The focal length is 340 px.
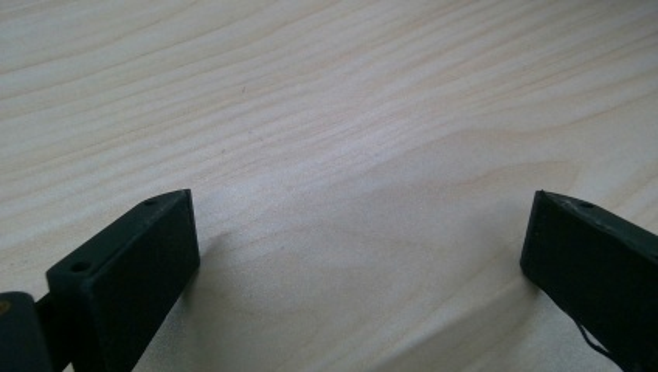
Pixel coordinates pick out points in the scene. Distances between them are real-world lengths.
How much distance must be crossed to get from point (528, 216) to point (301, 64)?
0.318 feet

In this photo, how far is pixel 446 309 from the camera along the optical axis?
92 millimetres

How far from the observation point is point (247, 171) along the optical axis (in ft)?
0.37

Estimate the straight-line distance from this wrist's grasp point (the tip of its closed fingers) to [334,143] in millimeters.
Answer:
23

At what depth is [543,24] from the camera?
0.14 m

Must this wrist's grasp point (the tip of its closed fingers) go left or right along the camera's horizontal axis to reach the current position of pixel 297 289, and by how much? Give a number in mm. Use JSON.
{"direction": "left", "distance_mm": 19}

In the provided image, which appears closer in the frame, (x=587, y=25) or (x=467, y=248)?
(x=467, y=248)

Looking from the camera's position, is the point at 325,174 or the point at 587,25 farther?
the point at 587,25

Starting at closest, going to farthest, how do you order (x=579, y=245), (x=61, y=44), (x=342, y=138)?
(x=579, y=245) → (x=342, y=138) → (x=61, y=44)

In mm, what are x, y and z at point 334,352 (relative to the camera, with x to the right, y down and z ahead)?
(2, 44, 87)

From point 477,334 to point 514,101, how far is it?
8.4cm

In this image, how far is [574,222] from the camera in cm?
6.9

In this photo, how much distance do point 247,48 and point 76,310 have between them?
0.11m

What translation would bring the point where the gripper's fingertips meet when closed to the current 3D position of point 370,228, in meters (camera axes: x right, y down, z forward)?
(0.002, 0.007, -0.010)

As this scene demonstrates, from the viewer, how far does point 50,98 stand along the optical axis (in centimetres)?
12.7

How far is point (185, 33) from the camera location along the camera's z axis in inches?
5.58

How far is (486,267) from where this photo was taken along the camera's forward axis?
9.6cm

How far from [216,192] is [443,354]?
0.265 feet

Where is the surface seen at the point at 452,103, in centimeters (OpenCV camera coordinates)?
(4.6, -3.0, 12.3)

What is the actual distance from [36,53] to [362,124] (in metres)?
0.14

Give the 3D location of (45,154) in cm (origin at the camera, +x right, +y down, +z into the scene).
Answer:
(-9.8, -1.1, 11.6)

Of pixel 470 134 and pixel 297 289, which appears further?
pixel 470 134

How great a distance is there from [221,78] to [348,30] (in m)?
0.06

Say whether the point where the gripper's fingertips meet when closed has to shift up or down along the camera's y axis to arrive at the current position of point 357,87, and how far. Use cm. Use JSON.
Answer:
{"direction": "up", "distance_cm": 4.4}

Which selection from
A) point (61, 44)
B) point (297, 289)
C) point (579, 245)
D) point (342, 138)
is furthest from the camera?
point (61, 44)

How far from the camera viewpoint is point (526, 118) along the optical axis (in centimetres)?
11.9

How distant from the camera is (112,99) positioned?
0.13 metres
